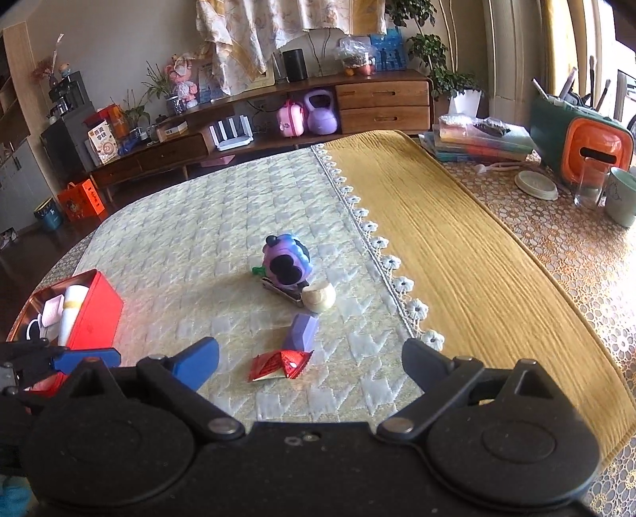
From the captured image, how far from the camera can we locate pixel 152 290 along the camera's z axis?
349mm

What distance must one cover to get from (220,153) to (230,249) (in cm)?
154.8

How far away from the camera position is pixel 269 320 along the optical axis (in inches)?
11.12

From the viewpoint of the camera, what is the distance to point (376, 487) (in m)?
0.04

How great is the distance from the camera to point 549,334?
8.04 inches

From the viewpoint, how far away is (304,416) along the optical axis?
0.21m

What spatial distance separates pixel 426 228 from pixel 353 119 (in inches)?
52.35

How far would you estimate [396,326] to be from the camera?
0.824 feet

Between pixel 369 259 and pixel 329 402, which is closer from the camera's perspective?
pixel 329 402

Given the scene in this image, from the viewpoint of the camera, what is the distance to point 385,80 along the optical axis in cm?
125.6

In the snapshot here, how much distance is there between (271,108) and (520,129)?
1674mm

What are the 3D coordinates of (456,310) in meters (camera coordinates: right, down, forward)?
(0.134, 0.035, 0.249)

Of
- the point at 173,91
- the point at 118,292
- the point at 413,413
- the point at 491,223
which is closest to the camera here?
the point at 413,413

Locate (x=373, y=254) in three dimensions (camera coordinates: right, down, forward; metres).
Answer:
(0.067, -0.019, 0.321)

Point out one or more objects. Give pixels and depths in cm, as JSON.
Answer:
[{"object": "round purple toy", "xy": [287, 261], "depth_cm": 27.4}, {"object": "pale quilted cloth", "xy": [191, 247], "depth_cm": 40.1}, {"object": "yellow runner", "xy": [457, 259], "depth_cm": 29.5}, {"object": "flat metal bar", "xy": [283, 293], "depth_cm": 29.1}, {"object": "lilac block", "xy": [301, 332], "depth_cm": 24.6}, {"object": "red foil packet", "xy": [278, 364], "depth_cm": 22.2}]

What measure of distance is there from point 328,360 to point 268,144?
163.2cm

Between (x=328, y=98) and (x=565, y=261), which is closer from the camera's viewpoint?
(x=565, y=261)

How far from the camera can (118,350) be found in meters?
0.28
